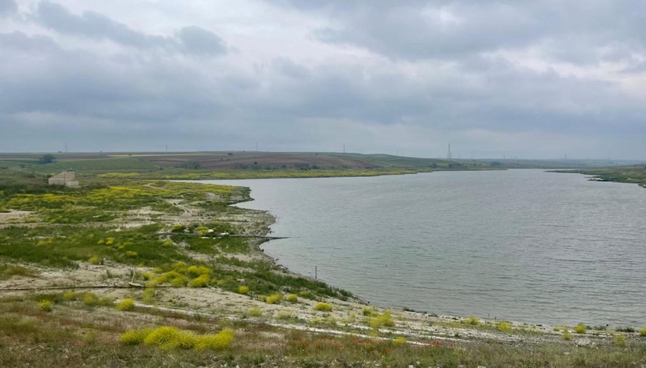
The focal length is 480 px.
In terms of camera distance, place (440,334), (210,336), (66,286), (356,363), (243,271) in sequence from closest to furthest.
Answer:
(356,363), (210,336), (440,334), (66,286), (243,271)

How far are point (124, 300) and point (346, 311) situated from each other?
33.8 feet

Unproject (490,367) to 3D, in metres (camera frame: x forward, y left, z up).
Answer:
(12.10, -4.20, -4.61)

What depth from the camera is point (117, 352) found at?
13008 mm

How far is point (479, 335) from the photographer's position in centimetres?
1928

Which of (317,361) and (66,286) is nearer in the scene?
(317,361)

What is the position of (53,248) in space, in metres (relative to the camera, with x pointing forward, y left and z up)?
(33.16, 18.56, -4.44)

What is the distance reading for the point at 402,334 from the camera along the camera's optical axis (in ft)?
60.5

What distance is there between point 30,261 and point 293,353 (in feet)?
74.3

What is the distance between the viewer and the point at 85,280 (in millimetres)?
25719

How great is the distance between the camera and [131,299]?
2098 centimetres

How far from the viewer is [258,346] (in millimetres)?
14570

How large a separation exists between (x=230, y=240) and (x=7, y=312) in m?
29.1

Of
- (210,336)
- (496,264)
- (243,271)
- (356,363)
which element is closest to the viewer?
(356,363)

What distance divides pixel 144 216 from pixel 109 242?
73.4 ft

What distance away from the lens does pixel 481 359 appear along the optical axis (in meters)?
12.8

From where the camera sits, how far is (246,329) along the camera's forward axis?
1766 centimetres

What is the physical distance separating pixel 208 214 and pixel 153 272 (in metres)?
37.3

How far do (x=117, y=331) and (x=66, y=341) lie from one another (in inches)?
79.9

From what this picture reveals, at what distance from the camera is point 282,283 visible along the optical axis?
98.3 ft

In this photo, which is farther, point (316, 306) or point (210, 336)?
point (316, 306)

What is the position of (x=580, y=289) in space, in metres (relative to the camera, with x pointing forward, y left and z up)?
(31.33, -16.74, -6.82)

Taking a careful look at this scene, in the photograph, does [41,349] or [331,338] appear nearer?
[41,349]
